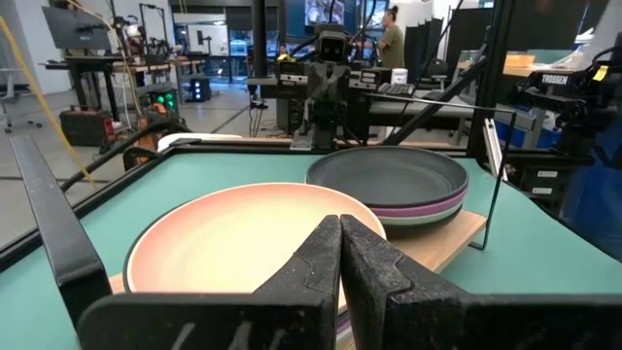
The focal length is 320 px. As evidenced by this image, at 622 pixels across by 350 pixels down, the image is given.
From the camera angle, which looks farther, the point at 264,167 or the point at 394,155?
the point at 264,167

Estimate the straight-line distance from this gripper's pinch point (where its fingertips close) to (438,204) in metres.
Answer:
0.240

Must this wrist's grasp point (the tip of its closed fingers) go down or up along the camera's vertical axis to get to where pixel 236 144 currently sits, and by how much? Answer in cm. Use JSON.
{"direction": "up", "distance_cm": 10.3}

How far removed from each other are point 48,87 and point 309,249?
572.4 centimetres

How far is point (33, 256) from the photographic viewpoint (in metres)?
0.383

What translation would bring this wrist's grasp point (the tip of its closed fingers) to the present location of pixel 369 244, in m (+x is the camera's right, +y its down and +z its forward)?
(0.004, -0.002, -0.029)

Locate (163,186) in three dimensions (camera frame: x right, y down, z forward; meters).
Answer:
(-0.277, 0.016, 0.578)

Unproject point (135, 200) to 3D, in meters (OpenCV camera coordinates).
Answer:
(-0.297, 0.039, 0.521)

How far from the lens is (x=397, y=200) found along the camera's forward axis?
0.368 metres

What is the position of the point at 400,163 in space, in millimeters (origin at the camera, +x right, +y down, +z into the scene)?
(123, -19, 443)

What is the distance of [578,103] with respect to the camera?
68.7 centimetres

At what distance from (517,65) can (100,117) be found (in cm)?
383.8

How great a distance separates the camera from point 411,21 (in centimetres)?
363.8

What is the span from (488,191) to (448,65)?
12.638 ft

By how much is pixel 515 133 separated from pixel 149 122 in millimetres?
2914

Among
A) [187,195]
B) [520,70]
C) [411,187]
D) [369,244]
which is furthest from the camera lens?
[520,70]

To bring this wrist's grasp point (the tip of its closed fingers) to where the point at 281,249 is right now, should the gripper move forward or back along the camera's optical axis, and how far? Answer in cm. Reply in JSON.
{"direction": "forward", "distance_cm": 17.9}

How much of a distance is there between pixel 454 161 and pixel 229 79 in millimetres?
4688

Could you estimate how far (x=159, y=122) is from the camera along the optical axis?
2.609 meters

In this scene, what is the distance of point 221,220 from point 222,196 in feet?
0.079

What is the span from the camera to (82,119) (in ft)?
10.616

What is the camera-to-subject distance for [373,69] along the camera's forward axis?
59.4 centimetres

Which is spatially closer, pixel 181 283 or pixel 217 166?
pixel 181 283

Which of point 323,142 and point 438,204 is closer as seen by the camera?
point 438,204

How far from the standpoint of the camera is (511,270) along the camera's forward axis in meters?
0.368

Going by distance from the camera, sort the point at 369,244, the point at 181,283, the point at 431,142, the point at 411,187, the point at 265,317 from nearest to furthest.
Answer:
the point at 265,317
the point at 369,244
the point at 181,283
the point at 411,187
the point at 431,142

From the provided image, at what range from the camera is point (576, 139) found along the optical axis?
724 mm
